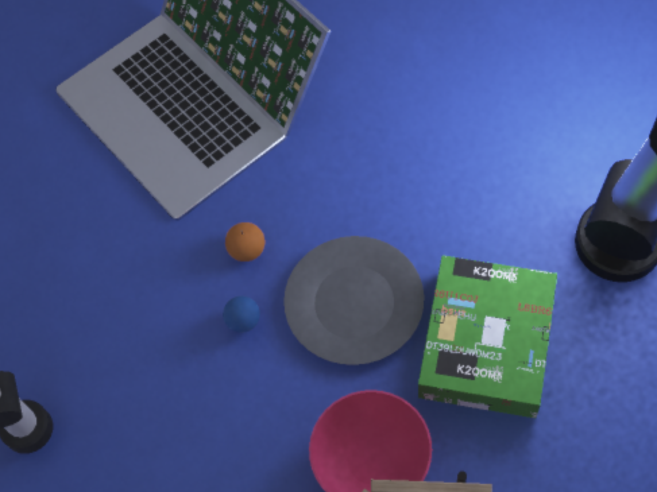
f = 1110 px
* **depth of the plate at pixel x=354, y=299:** 1.68 metres.
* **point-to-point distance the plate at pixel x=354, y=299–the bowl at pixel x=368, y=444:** 0.22 metres.
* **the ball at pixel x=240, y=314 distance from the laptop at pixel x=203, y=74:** 0.46 metres.
